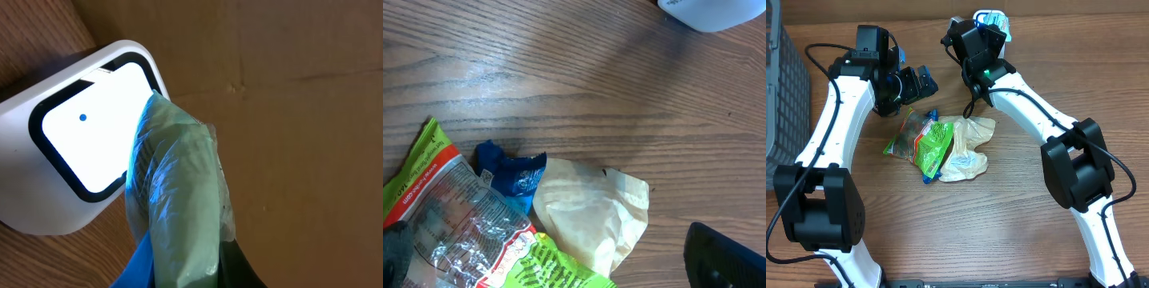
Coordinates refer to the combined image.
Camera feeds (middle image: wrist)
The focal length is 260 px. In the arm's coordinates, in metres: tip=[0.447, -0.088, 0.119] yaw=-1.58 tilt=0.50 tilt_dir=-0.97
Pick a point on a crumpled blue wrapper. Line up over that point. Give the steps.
Crumpled blue wrapper: pixel (512, 173)
Where the gripper would land: (485, 168)
Offset right in the picture: about 0.016 m
Offset up in the picture: about -0.002 m
Picture right, in the arm's axes = (cos(yaw), sin(yaw)) = (cos(-1.58), sin(-1.58)) = (-0.009, -1.000)
Picture up, in the arm's axes = (-sin(yaw), cos(yaw)) = (1.000, -0.009)
Move = offset right * picture right + offset up * picture up = 0.016 * (-0.009, -1.000) + (-0.002) * (1.000, -0.009) = (-0.002, -0.016) m
Target = tip + move = (0.447, -0.088) + (-0.002, -0.016) = (0.445, -0.104) m
Length of the move = sqrt((-0.002)^2 + (-0.016)^2) = 0.016 m
Lined up to begin with (within 0.02 m)? 0.016 < 0.02, so yes
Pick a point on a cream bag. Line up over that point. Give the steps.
Cream bag: pixel (588, 212)
Where the gripper would land: (485, 168)
Offset right in the picture: about 0.075 m
Offset up in the picture: about -0.038 m
Picture right, in the arm's axes = (cos(yaw), sin(yaw)) = (cos(-1.58), sin(-1.58)) = (-0.009, -1.000)
Picture up, in the arm's axes = (-sin(yaw), cos(yaw)) = (1.000, -0.009)
Move = offset right * picture right + offset up * picture up = 0.075 * (-0.009, -1.000) + (-0.038) * (1.000, -0.009) = (-0.039, -0.075) m
Target = tip + move = (0.447, -0.088) + (-0.039, -0.075) = (0.408, -0.163) m
Length of the move = sqrt((-0.039)^2 + (-0.075)^2) = 0.085 m
Lined up to begin with (within 0.02 m)? 0.085 >= 0.02, so no
